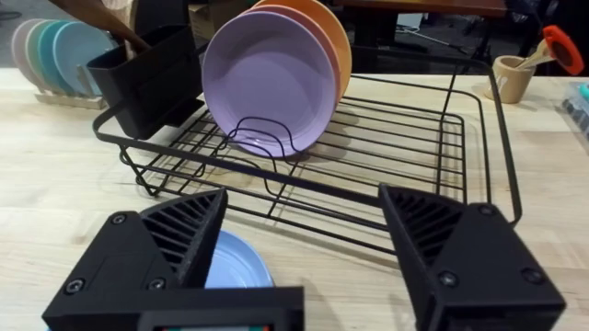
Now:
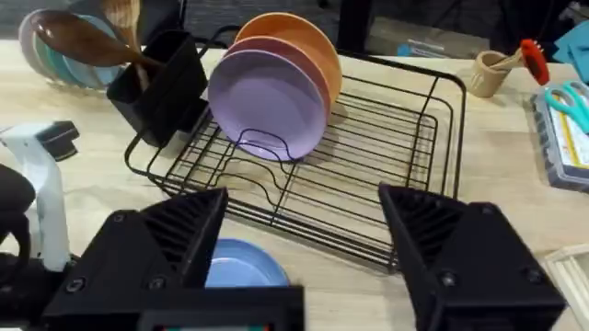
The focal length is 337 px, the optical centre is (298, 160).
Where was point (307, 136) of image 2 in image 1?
[313, 122]
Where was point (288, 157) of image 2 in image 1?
[292, 150]
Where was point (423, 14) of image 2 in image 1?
hidden
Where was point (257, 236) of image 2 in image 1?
[251, 235]
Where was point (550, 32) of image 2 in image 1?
hidden
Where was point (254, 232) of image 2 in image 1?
[248, 230]
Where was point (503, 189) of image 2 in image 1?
[560, 185]
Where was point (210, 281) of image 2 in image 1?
hidden
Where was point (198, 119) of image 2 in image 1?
[190, 117]
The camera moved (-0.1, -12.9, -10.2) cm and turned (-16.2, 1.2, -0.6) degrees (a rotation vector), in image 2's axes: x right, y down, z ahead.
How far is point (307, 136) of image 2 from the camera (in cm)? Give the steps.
Same point in image 1: (313, 122)
Lens distortion: small
Without the rotation = (313, 122) rotated by (16.2, -1.2, 0.6) degrees = (308, 20)
Disparity in y = 20 - 136 = -116 px
Pixels from centre = 20 - 160 = -140 px
Depth = (focal length · move down - pixels from centre · move ahead) / disparity = (337 · (-12.9) - (-140) · (-10.2)) / (-116) = (-4347.3 - 1428) / (-116) = -5775.3 / (-116) = 49.8 cm
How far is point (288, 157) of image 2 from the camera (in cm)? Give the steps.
Same point in image 1: (292, 150)
Lens distortion: small
Without the rotation = (292, 150) rotated by (16.2, -1.2, 0.6) degrees = (285, 51)
Disparity in y = 51 - 157 = -106 px
Pixels from centre = 51 - 160 = -109 px
Depth = (focal length · move down - pixels from centre · move ahead) / disparity = (337 · (-12.9) - (-109) · (-10.2)) / (-106) = (-4347.3 - 1111.8) / (-106) = -5459.1 / (-106) = 51.5 cm
